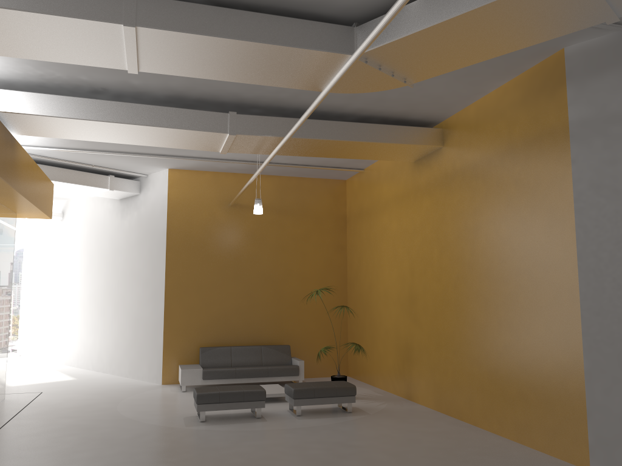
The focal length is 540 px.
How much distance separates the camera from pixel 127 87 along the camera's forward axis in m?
7.07

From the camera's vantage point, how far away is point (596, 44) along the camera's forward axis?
5746 millimetres

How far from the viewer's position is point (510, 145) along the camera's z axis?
6826 millimetres

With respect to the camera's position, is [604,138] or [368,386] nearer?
[604,138]

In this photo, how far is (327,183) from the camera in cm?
1249

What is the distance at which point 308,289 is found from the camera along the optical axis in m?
12.1

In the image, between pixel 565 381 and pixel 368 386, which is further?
pixel 368 386

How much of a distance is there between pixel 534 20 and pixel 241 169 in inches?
306

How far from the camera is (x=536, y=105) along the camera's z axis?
6.38 m

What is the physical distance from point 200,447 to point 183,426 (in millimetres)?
1155

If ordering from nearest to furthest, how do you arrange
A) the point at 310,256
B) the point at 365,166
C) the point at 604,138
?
the point at 604,138, the point at 365,166, the point at 310,256

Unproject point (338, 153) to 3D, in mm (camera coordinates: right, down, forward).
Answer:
(445, -1277, 8676)

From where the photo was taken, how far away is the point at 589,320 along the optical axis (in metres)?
5.56

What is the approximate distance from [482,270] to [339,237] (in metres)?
5.38

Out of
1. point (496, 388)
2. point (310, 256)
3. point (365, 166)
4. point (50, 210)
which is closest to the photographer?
point (496, 388)

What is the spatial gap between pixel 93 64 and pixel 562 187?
16.9 feet

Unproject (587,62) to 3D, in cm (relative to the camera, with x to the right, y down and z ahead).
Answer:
(297, -184, 580)

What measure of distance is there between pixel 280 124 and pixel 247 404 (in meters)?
4.08

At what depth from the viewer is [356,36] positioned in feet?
17.4

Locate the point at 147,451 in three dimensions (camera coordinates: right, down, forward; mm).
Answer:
(-1866, 2506, 6163)

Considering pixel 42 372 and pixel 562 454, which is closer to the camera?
pixel 562 454

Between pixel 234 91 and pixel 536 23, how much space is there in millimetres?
3920

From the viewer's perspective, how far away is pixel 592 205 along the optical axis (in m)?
5.63
